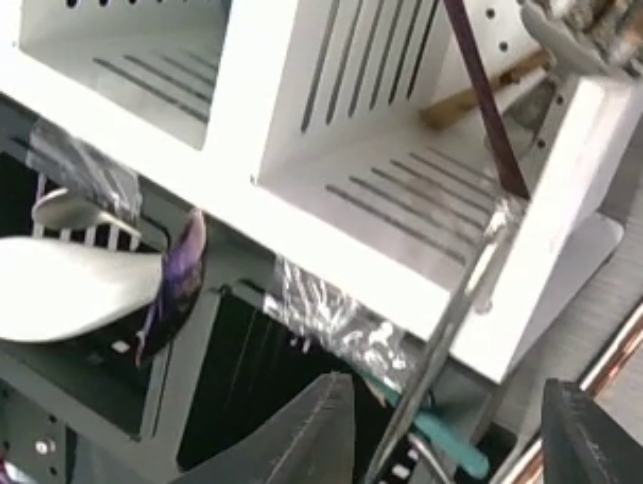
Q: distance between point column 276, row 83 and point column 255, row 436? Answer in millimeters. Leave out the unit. 129
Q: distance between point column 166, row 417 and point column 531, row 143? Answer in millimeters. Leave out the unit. 157
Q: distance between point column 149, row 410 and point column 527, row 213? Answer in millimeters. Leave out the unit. 151
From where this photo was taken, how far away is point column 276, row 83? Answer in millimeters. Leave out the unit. 222
